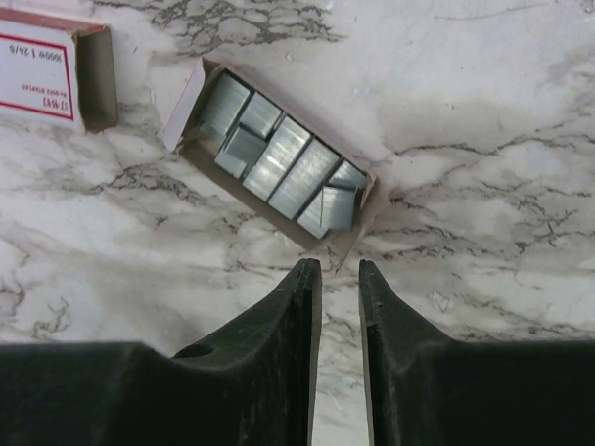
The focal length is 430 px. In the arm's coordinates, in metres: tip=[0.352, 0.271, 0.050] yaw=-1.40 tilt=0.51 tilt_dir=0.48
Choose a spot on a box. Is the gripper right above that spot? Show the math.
Box: pixel (23, 62)
Spot straight below the gripper: (353, 232)
Error right in the picture ≈ -0.117 m
Error up in the picture ≈ 0.069 m
Picture right, in the arm's axes = (cos(yaw), sin(yaw)) = (cos(-1.40), sin(-1.40)) = (0.170, -0.985)
Picture up, in the arm's axes = (-sin(yaw), cos(yaw)) = (0.985, 0.170)
Move = error right × picture right + error up × picture up = -0.117 × (0.170, -0.985) + 0.069 × (0.985, 0.170) = (0.048, 0.127) m
Goal = tip + move = (0.352, 0.271) + (0.048, 0.127) = (0.400, 0.398) m
Length of the move = √(0.048² + 0.127²) = 0.136 m
Lined up (within 0.02 m)? 0.136 ≥ 0.02, so no
